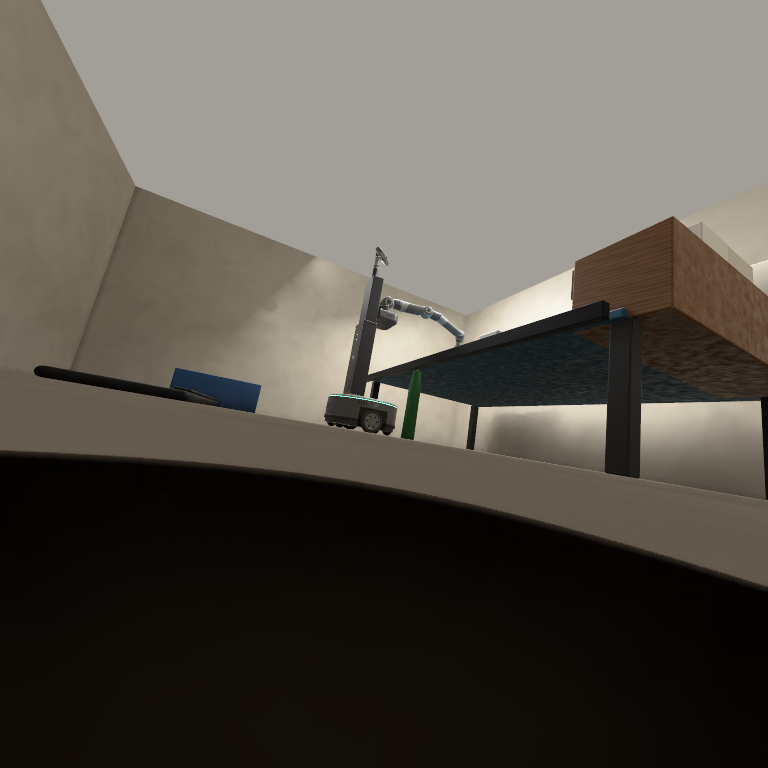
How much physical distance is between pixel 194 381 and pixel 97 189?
8.983 ft

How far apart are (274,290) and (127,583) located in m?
5.01

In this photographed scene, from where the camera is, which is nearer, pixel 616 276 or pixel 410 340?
pixel 616 276

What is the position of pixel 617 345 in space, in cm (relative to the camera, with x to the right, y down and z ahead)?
(104.7, -17.3, 131.8)

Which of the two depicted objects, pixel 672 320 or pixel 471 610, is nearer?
pixel 471 610

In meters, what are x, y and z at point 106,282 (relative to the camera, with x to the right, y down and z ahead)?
(-3.525, -1.289, 3.732)

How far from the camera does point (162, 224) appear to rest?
4037 mm

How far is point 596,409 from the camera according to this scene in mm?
3415

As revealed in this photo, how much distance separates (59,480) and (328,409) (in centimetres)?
220.5

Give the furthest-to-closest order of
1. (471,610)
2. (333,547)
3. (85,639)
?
(333,547)
(471,610)
(85,639)

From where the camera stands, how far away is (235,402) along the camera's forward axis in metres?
2.60

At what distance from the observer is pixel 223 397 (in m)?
2.56

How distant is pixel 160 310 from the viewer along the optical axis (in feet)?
12.93

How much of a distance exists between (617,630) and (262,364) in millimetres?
4721

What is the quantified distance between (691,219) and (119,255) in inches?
260.42

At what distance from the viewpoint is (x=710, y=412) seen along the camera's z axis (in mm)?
2562

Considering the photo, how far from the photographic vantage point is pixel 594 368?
6.672 feet

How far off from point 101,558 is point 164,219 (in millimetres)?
5449

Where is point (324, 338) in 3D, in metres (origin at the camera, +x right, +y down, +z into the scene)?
(-0.979, -0.748, 4.832)

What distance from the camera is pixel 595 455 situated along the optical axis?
331.6cm

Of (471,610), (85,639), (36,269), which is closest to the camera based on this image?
(85,639)

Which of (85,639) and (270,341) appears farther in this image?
(270,341)

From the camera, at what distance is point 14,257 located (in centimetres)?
245.6
